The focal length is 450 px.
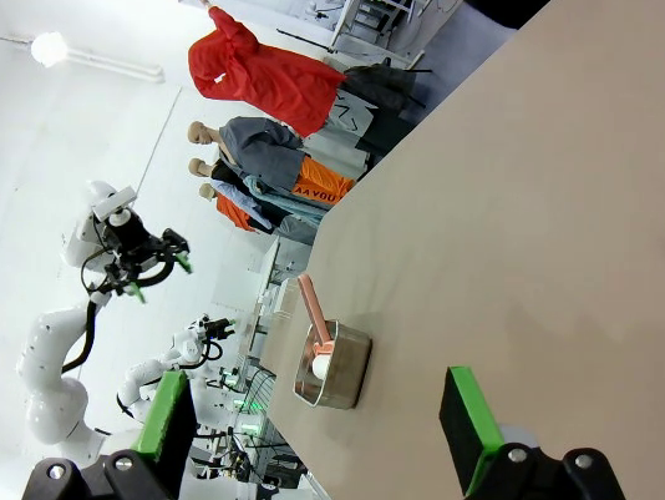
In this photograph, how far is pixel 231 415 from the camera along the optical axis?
2.465 meters

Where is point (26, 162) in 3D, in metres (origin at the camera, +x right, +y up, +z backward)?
(-2.652, 0.774, -3.247)

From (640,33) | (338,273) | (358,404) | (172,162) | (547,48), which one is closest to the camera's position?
(640,33)

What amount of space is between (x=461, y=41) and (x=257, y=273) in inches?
105.31

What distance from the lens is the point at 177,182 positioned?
3893 millimetres

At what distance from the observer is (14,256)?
10.302 feet

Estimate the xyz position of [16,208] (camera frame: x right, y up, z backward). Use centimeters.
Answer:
(-268.8, 36.6, -318.2)

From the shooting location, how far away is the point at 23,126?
3247mm

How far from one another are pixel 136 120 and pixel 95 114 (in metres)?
0.394

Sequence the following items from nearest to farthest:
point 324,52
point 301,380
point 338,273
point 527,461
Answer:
point 527,461, point 301,380, point 338,273, point 324,52

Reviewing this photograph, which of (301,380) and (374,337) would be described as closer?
(374,337)

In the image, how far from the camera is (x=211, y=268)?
4.006 metres

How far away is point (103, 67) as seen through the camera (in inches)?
139.62

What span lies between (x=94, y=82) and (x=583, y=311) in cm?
432.5

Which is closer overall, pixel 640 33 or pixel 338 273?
pixel 640 33

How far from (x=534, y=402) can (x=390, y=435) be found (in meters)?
0.229

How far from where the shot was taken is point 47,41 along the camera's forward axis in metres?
3.199

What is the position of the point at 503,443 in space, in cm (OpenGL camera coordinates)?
(4.5, -5.0, -10.5)

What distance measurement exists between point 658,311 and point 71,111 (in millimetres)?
4295

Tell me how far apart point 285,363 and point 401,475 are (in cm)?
76.5

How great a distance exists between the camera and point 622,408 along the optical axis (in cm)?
21.0

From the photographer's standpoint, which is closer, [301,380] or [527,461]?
[527,461]

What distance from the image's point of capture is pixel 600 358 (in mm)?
240
